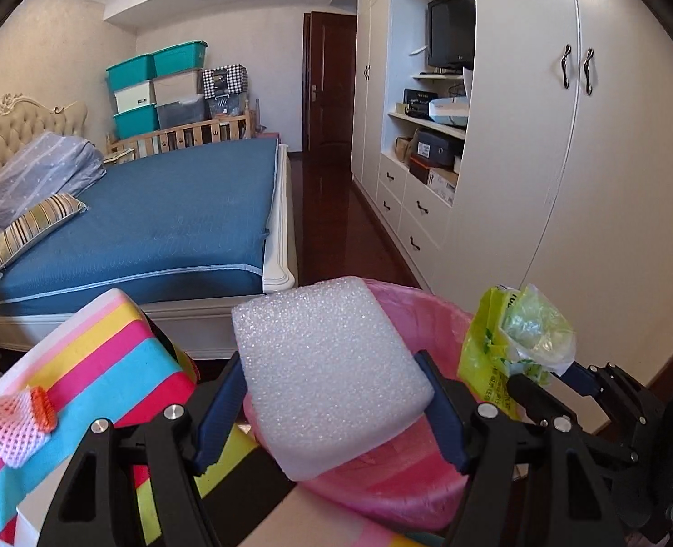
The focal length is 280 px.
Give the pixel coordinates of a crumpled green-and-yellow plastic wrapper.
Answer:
(514,341)

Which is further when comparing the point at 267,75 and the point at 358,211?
the point at 267,75

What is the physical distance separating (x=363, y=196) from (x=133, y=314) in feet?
7.554

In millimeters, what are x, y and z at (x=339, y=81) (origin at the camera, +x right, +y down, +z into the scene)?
(51, -2454, 2966)

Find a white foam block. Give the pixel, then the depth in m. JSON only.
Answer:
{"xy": [327, 386], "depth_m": 0.090}

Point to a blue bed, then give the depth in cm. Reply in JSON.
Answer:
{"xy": [173, 213], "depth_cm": 79.9}

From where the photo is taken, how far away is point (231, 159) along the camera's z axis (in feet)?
4.401

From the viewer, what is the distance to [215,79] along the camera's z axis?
2.191 metres

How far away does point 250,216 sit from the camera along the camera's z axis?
2.590 ft

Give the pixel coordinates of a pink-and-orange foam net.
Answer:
(18, 422)

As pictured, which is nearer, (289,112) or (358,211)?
(358,211)

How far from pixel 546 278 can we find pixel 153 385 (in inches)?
32.33

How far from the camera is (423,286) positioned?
4.512ft

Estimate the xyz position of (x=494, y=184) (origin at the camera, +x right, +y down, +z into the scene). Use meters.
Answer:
(0.504, -0.289, 0.761)

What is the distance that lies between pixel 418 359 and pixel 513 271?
0.790 meters

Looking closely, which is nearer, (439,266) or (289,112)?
(439,266)

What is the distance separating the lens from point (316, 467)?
8.1cm

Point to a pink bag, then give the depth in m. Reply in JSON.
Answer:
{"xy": [423, 314], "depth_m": 0.305}

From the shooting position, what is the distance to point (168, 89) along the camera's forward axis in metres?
2.118

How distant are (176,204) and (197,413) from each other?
990 millimetres

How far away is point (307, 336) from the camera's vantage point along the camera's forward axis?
0.102 metres

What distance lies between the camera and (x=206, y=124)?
244.1cm

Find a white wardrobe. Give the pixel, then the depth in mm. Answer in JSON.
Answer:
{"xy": [559, 167], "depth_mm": 485}
